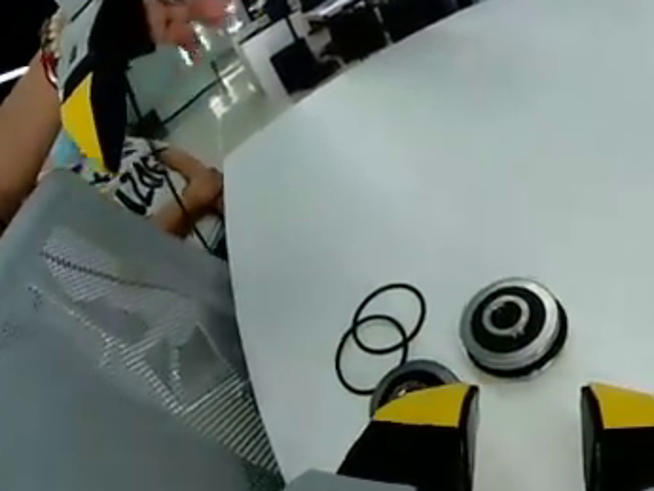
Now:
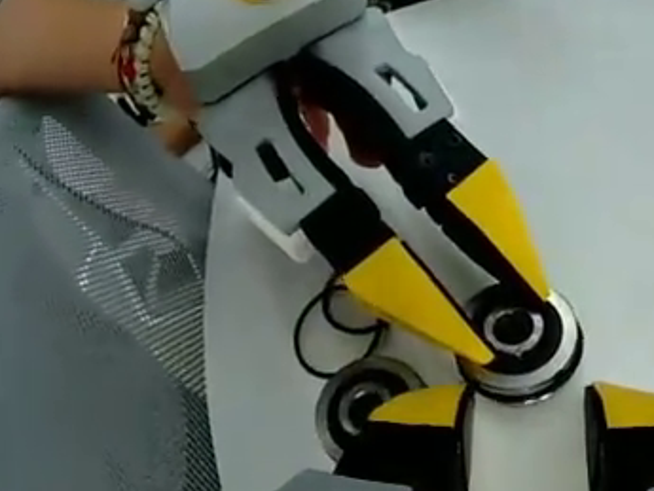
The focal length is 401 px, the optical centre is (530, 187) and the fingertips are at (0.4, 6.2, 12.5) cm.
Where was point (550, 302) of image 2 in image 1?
[530, 289]
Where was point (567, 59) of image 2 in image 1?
[518, 81]
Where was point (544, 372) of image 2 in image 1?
[534, 346]
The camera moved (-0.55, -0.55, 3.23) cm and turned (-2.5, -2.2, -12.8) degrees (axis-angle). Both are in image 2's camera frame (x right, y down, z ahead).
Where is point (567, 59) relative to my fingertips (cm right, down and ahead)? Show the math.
In image 1: (518, 81)
Lens distortion: small
Corrected for the turn = (518, 81) rotated by (2.5, 2.2, 12.8) degrees = (559, 64)
Shift in x = 559 - 567 = -8 px, too small to triangulate
Depth by eye ≈ 32.3 cm
Right of the camera ≈ 3.1 cm
Down from the camera ≈ -10.7 cm
From the fingertips = (right, down, depth) - fingertips = (3.1, -10.7, 32.3) - (0.4, 6.2, 12.5) = (2.7, -16.9, 19.8) cm
Would the fingertips close on that exact spot? no
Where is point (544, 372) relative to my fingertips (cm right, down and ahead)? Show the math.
In image 1: (534, 346)
Lens distortion: too large to triangulate
Depth by eye ≈ 11.6 cm
Right of the camera ≈ 0.4 cm
Down from the camera ≈ 5.8 cm
From the fingertips = (right, down, depth) - fingertips = (0.4, 5.8, 11.6) - (0.4, 6.2, 12.5) = (0.0, -0.4, -0.9) cm
Would the fingertips close on that exact spot? yes
